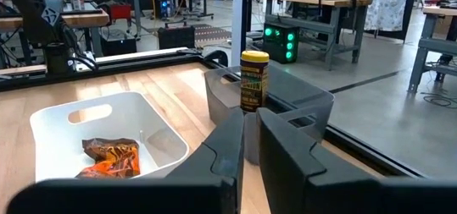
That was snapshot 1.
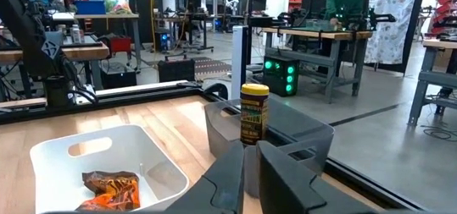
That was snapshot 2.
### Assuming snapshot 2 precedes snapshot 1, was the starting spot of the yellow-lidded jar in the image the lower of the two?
yes

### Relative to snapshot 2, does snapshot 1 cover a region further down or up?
down

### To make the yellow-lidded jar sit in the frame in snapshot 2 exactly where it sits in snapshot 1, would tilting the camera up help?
no

